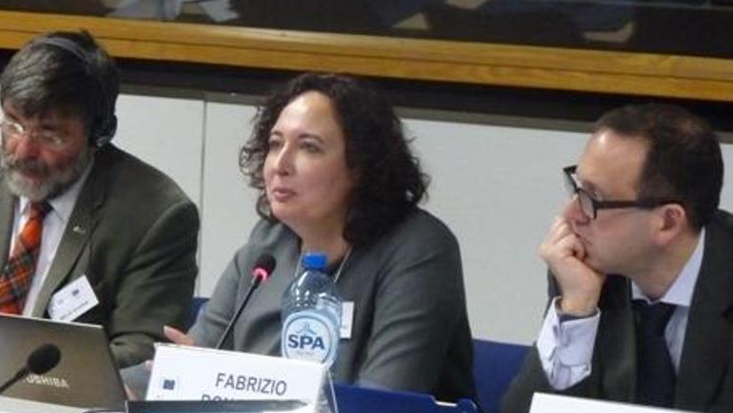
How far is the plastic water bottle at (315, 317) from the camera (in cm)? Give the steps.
Edge pixels: (315, 252), (308, 360)
Physical span parallel to the image plane: about 19.7 cm
Span in pixels = sqrt((315 - 308)^2 + (360 - 252)^2) = 108 px
Focal length: about 2910 px
Depth = focal length * physical span / span in pixels = 2910 * 19.7 / 108 = 530.8 cm
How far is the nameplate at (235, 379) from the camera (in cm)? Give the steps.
Edge pixels: (151, 371), (326, 376)
Physical span parallel to the image plane: about 26.8 cm
Span in pixels = sqrt((326 - 151)^2 + (376 - 371)^2) = 175 px
Depth = focal length * physical span / span in pixels = 2910 * 26.8 / 175 = 445.6 cm
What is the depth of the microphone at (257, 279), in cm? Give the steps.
Edge pixels: (270, 255), (217, 348)
Physical span parallel to the image plane: about 19.0 cm
Span in pixels = sqrt((270 - 217)^2 + (348 - 255)^2) = 107 px
Depth = focal length * physical span / span in pixels = 2910 * 19.0 / 107 = 516.7 cm
